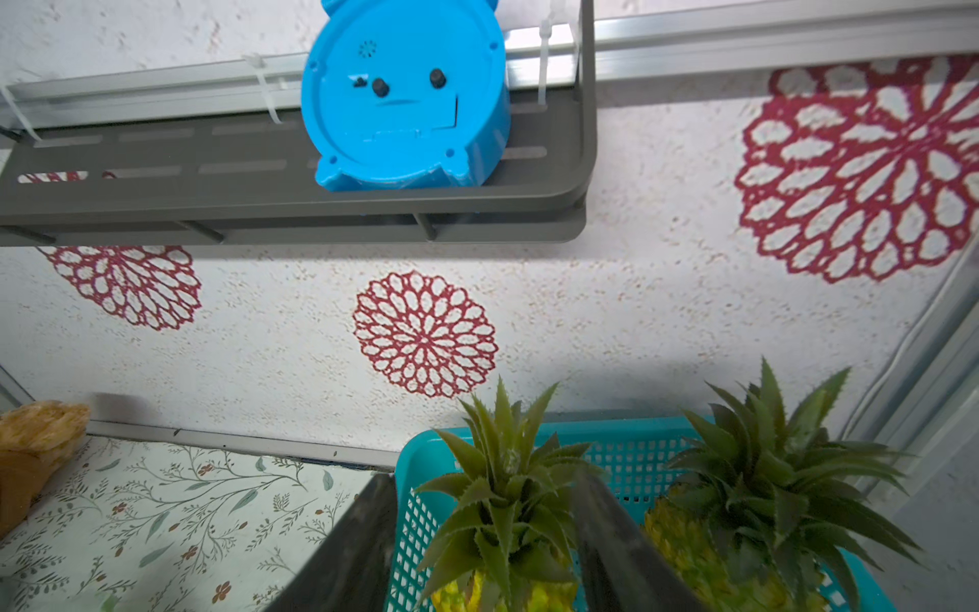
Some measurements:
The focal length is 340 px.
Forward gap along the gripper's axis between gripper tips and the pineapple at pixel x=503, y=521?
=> The pineapple at pixel x=503, y=521: 4.7 centimetres.
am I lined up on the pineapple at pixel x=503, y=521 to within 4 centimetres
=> No
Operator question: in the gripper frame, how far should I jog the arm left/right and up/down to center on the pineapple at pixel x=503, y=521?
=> Shift 0.8 centimetres to the right and 8.5 centimetres down.
